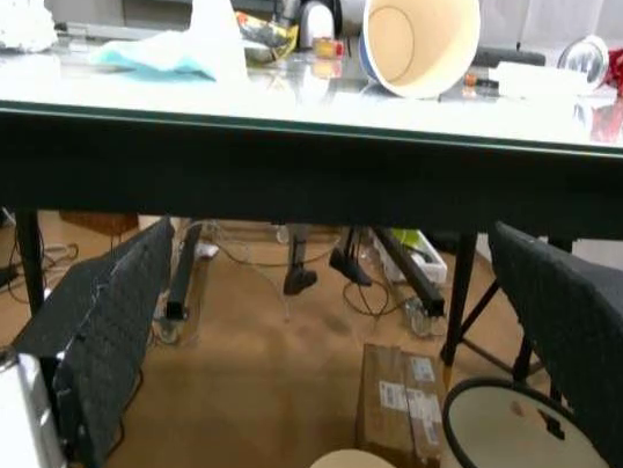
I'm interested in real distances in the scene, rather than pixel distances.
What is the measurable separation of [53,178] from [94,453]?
6.00 inches

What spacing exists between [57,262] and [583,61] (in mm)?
1900

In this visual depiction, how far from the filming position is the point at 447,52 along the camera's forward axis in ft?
1.028

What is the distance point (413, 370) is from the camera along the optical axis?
1020mm

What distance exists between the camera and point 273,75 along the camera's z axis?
0.322 metres

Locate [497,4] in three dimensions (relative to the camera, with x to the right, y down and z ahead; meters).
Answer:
(0.935, -0.869, 1.917)

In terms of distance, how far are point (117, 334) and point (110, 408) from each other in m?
0.012

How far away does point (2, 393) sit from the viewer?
0.059 m

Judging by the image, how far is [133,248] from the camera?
96 mm

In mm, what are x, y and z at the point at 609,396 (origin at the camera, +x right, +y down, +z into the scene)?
(64, 26, 84)

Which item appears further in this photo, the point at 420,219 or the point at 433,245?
the point at 433,245

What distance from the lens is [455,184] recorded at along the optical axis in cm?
20.9

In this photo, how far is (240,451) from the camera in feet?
3.370

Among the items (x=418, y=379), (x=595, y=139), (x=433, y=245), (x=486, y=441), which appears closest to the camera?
(x=595, y=139)

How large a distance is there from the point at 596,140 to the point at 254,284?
1559mm

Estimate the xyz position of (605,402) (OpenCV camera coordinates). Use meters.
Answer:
(0.064, 0.028, 0.085)

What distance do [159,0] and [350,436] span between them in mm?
2239

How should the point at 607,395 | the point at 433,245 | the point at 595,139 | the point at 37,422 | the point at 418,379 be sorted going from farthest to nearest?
1. the point at 433,245
2. the point at 418,379
3. the point at 595,139
4. the point at 607,395
5. the point at 37,422

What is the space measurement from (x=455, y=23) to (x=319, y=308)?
1.355 meters

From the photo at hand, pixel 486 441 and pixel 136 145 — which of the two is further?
pixel 486 441

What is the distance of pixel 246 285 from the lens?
1.680 metres

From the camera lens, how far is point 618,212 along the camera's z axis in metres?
0.229

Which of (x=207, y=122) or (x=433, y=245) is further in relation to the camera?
(x=433, y=245)
